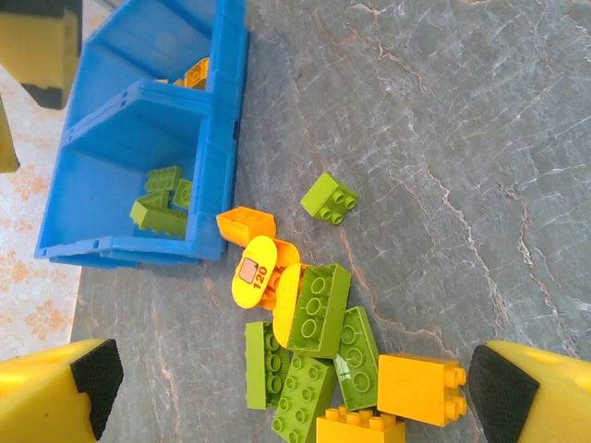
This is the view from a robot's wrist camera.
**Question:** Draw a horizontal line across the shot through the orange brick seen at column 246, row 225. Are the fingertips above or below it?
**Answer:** below

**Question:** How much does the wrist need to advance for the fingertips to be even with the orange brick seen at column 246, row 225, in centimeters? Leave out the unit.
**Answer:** 21.4

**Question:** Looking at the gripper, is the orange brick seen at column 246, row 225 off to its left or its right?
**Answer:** left

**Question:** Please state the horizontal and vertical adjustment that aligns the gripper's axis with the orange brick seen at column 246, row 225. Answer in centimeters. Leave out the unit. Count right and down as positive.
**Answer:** (-4.4, 6.8)

